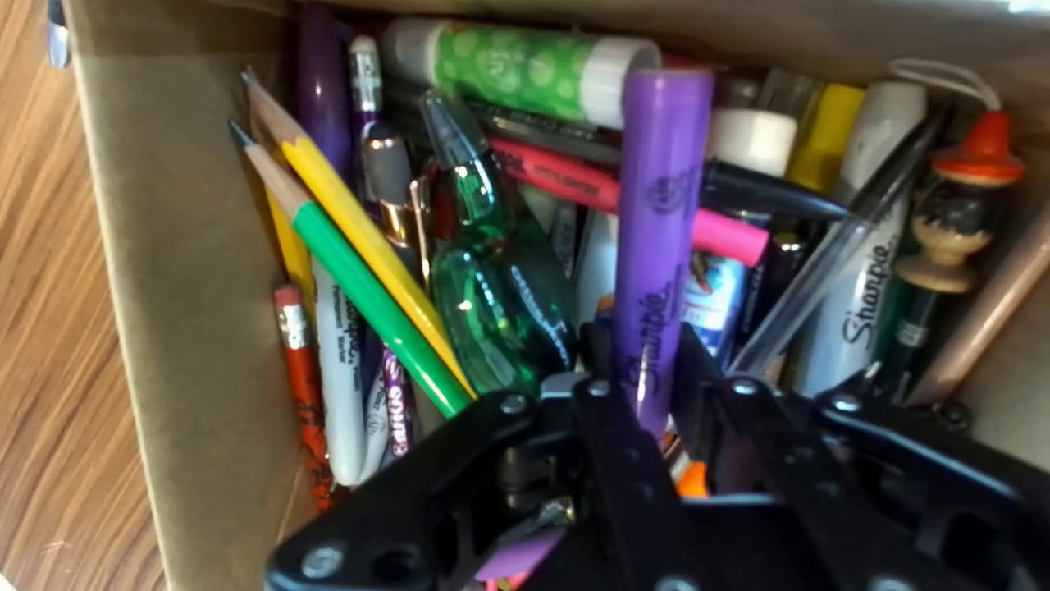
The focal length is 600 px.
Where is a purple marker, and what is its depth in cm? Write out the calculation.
Position in the image: (665, 173)
Endpoints: (616, 251), (689, 259)
Size in the image = sqrt((689 - 616)^2 + (259 - 251)^2) = 73 px
Actual size ≈ 1.6 cm
Depth = focal length * actual size / size in the image = 600 * 1.6 / 73 = 13.2 cm
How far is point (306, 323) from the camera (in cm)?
17.4
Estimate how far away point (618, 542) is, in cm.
7.7
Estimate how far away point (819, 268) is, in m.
0.160
